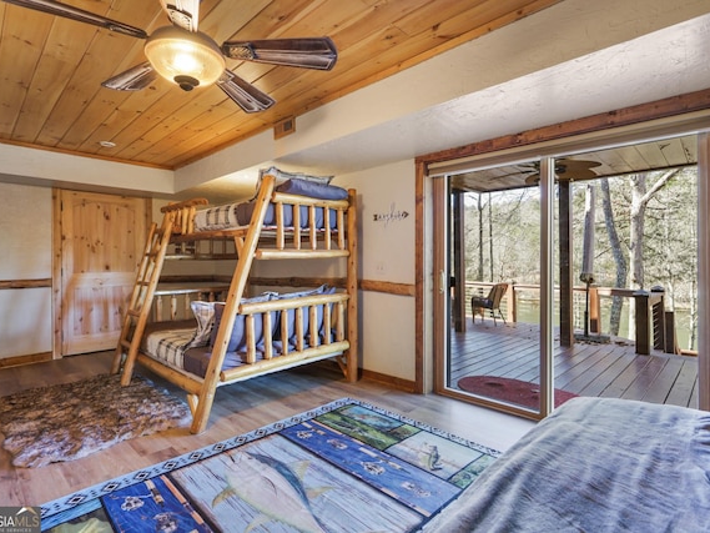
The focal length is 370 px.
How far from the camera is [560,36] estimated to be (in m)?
1.65

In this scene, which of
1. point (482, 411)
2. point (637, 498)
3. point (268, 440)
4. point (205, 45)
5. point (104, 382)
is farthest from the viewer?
point (104, 382)

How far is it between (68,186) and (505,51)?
493cm

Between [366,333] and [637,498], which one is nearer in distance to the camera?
[637,498]

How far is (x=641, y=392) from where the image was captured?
2.93 m

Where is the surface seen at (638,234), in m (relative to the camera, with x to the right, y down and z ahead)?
(2.08, -0.24, 2.66)

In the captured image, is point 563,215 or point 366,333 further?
point 366,333

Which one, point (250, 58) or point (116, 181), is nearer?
point (250, 58)

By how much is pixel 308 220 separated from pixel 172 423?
1.85m

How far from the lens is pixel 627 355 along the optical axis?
3360 millimetres

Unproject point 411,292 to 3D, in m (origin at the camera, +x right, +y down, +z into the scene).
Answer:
(0.51, 0.24, 3.31)

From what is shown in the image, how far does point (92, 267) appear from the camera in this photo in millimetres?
4844

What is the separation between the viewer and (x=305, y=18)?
182 centimetres

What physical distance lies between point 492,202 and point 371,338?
1.73 metres

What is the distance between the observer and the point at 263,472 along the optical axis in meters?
2.02

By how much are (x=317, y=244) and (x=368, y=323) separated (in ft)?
3.17

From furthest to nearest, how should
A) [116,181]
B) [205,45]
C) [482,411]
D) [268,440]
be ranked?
1. [116,181]
2. [482,411]
3. [268,440]
4. [205,45]

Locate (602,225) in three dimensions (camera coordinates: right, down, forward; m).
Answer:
(1.97, -0.33, 2.90)

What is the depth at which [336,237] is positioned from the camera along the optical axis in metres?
3.66

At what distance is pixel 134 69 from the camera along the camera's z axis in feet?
5.73

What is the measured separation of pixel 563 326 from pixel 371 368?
6.25 ft

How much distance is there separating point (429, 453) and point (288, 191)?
2094 millimetres

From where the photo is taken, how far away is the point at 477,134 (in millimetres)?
2629
